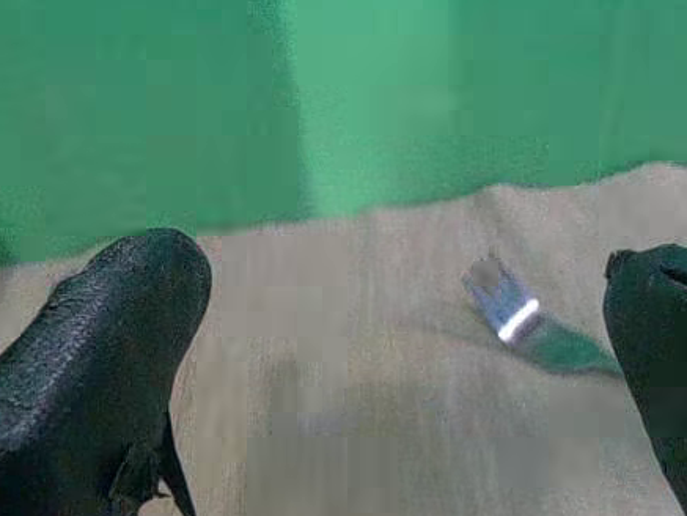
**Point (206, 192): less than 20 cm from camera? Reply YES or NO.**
NO

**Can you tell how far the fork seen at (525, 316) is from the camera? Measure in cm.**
27.1 cm, roughly.

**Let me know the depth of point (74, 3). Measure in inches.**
Roughly 10.8 in from the viewpoint.

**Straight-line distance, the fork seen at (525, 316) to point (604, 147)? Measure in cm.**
Somewhere around 12.9 cm.

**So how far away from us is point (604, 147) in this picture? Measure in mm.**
The depth is 343 mm.

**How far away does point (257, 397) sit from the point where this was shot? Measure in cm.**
About 26.0 cm.

